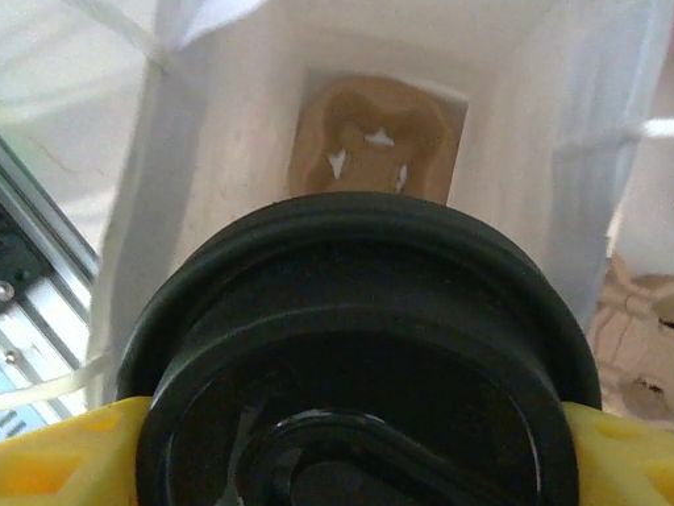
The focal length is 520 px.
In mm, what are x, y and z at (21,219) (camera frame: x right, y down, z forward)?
(-231, -25, 382)

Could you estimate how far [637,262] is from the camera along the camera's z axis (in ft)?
1.241

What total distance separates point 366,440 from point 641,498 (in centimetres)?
3.5

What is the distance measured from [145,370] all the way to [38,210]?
35.4 cm

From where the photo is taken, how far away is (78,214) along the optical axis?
0.389 metres

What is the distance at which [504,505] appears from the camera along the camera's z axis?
0.076 metres

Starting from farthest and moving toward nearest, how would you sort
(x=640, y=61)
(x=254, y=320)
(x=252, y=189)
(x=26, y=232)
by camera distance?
(x=26, y=232), (x=252, y=189), (x=640, y=61), (x=254, y=320)

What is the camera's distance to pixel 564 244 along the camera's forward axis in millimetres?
150

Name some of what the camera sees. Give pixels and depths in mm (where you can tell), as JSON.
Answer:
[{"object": "white paper bag", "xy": [550, 164]}, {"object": "cardboard cup carrier", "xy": [378, 139], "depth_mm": 368}, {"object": "takeout coffee", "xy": [353, 363], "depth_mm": 73}]

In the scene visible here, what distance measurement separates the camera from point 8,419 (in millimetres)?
397

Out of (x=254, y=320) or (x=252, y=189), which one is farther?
(x=252, y=189)

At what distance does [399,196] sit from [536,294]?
0.027m

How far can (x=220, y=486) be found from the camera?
79mm

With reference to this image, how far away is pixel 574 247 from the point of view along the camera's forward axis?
142 millimetres

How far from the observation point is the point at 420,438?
0.075 meters

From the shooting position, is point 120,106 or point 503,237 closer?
point 503,237

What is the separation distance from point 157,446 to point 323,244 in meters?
0.038

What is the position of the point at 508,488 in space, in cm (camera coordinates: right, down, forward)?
(2.6, 3.5, 7.6)
